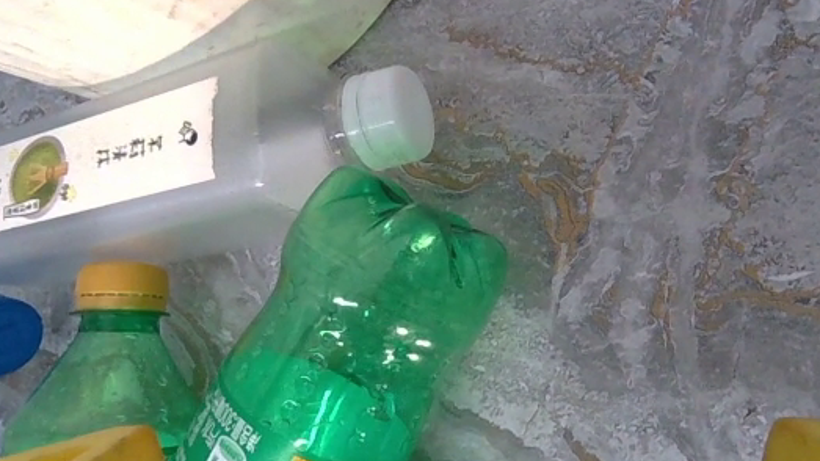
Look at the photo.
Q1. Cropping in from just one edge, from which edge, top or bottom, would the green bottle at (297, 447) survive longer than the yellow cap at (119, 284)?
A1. top

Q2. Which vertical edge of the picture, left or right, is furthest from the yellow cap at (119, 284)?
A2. right

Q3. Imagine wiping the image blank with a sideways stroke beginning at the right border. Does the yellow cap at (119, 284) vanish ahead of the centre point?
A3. no

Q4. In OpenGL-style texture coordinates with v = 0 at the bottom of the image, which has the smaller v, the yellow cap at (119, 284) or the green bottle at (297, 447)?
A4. the green bottle

